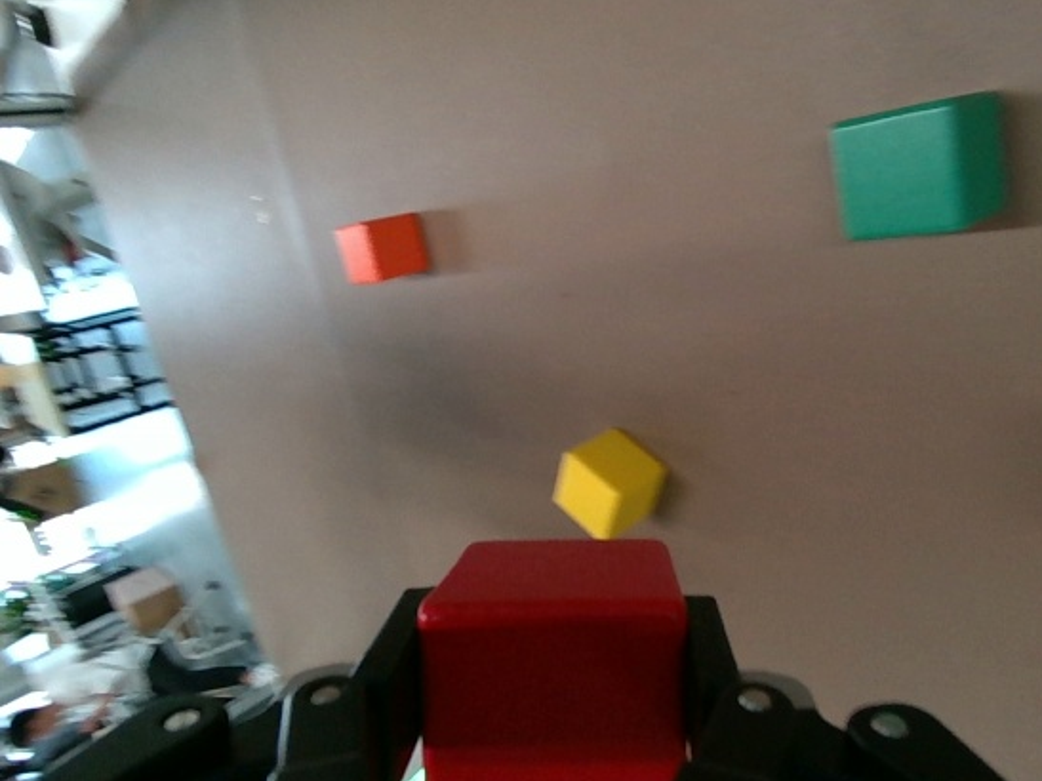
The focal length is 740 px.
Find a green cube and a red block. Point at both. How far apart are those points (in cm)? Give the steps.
Green cube: pixel (917, 170), depth ≈ 28.4 cm
Red block: pixel (553, 639), depth ≈ 13.5 cm
Gap across the image ≈ 18.0 cm
Depth gap = 28.4 - 13.5 = 14.9 cm
Total distance = √(gap across the image² + depth gap²) = √(18.0² + 14.9²) = 23.4 cm
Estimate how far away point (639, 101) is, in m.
0.43
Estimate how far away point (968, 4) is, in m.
0.30
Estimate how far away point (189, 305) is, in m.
1.13
